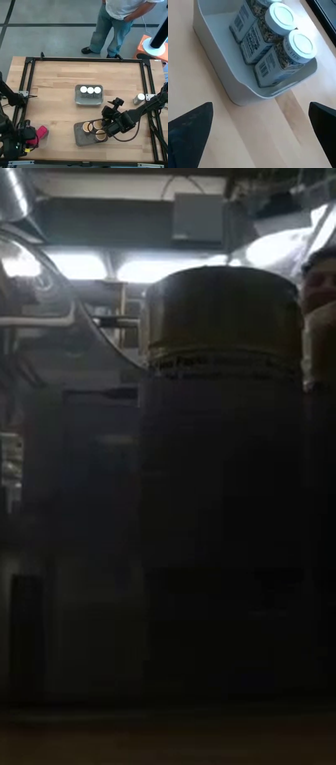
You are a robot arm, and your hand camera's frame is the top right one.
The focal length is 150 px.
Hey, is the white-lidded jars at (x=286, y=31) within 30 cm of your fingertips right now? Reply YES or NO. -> YES.
